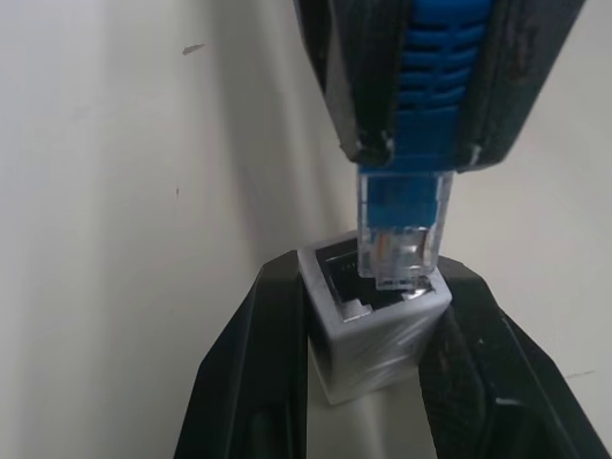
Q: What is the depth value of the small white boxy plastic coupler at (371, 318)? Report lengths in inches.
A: That's 2.7 inches.
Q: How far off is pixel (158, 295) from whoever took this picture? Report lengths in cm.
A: The depth is 10.9 centimeters.
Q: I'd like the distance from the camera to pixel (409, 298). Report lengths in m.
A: 0.071 meters from the camera.
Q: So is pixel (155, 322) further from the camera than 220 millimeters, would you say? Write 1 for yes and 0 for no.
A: 0
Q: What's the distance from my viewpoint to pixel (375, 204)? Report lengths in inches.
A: 2.4 inches or so.
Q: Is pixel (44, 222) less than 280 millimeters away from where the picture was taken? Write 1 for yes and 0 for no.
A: 1
